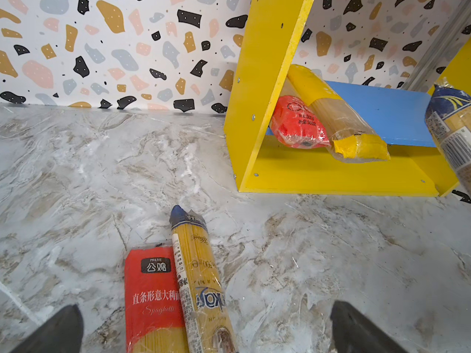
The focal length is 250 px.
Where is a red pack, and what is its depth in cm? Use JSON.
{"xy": [298, 129], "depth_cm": 34.5}
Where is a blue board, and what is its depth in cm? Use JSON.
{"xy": [391, 109], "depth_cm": 51.8}
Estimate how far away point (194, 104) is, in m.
0.678
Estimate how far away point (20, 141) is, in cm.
48.7
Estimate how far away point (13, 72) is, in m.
0.541
